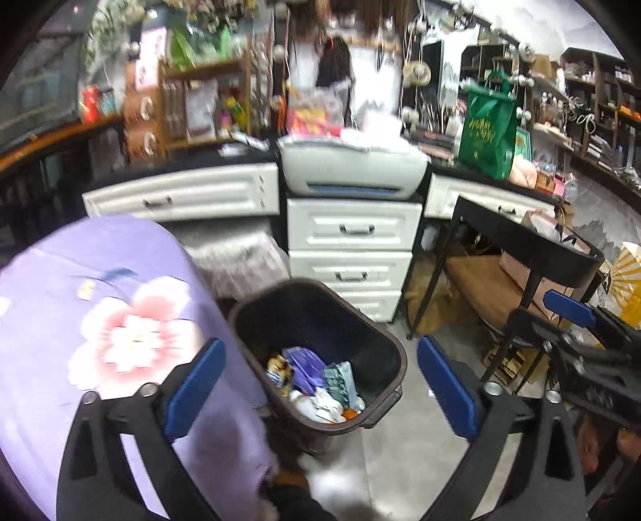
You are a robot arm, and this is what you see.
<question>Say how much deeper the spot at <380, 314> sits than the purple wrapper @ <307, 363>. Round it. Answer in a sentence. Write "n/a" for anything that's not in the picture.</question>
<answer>The extra depth of the spot at <380, 314> over the purple wrapper @ <307, 363> is 44 centimetres.</answer>
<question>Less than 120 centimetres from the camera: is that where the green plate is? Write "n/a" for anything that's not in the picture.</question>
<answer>n/a</answer>
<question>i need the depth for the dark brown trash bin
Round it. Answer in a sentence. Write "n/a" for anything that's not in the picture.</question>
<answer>The dark brown trash bin appears at a camera distance of 43 centimetres.</answer>
